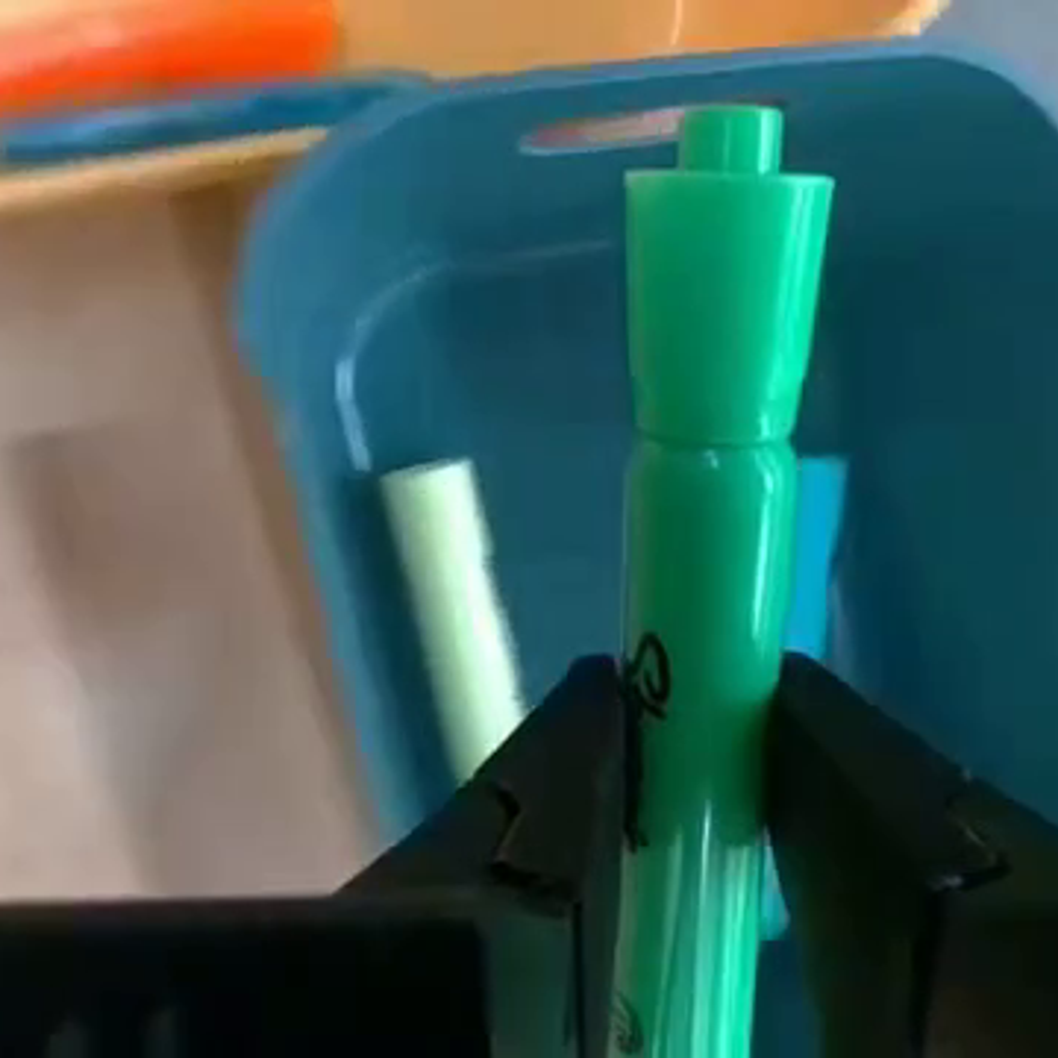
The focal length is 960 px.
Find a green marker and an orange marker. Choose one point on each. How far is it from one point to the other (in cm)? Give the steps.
Green marker: at (724, 218), depth ≈ 8.1 cm
Orange marker: at (174, 45), depth ≈ 17.8 cm
Offset across the image ≈ 11.2 cm
Depth offset = 17.8 - 8.1 = 9.7 cm
Straight-line distance = √(offset across the image² + depth offset²) = √(11.2² + 9.7²) = 14.8 cm
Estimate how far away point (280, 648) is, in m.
0.206
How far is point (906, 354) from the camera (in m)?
0.211
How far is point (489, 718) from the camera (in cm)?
20.6
